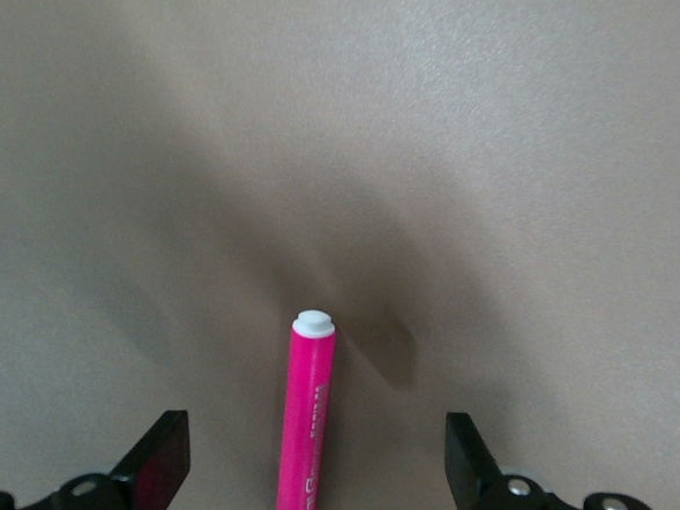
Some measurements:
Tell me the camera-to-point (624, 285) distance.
5.8 inches

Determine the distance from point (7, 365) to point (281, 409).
4.7 inches

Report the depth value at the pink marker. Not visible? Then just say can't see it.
6.1 inches

